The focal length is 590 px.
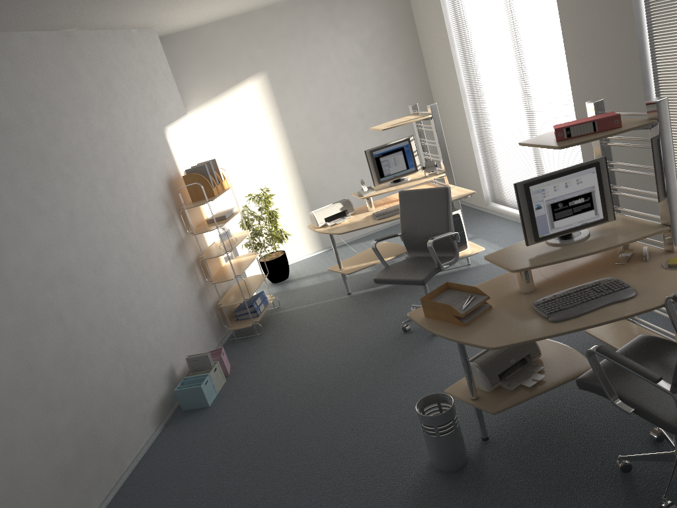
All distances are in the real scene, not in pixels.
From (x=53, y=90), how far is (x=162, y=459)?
2728 millimetres

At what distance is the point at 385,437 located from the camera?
3623mm

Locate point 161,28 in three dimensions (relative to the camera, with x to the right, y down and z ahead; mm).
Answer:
(-1763, -2251, 5846)

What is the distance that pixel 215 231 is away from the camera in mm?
6078

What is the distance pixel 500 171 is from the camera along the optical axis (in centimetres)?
665

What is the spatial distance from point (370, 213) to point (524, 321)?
2967 mm

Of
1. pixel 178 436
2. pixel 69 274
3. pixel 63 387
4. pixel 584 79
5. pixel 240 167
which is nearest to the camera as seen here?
pixel 63 387

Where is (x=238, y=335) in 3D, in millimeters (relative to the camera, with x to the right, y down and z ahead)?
(-984, 808, 5800)

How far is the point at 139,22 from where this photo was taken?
508 centimetres

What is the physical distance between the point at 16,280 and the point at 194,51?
3984 mm

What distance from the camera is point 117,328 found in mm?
4301

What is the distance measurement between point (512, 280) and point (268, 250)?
3.76 metres

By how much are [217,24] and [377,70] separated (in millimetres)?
1973

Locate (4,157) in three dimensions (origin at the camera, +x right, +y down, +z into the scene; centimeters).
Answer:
(-207, -60, 362)

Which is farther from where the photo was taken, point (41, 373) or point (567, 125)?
point (41, 373)

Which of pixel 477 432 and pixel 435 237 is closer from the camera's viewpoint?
pixel 477 432

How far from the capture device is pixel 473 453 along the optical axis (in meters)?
3.26

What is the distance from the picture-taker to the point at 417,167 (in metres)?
5.93

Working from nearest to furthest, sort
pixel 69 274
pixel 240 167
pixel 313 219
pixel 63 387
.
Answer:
pixel 63 387
pixel 69 274
pixel 313 219
pixel 240 167

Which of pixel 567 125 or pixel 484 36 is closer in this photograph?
pixel 567 125

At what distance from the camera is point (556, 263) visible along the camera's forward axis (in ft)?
10.3

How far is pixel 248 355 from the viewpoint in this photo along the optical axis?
530cm

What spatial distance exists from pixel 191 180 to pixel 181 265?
791 mm
